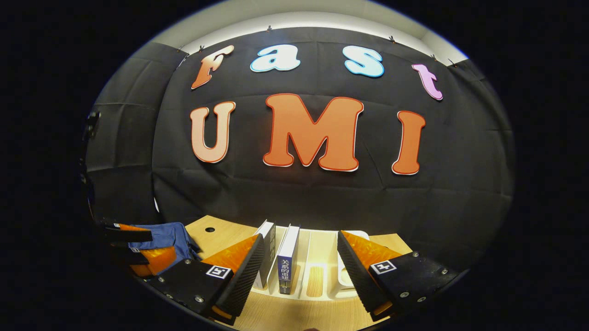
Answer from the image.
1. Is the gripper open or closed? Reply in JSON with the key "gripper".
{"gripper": "open"}
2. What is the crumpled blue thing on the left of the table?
A piece of cloth
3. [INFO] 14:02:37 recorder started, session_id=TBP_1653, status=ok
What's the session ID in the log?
TBP_1653
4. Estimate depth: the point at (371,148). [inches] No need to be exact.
It's roughly 18 in from the lens.
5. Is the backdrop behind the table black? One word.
Yes
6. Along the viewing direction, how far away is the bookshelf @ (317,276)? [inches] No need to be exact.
Its depth is about 14 in.
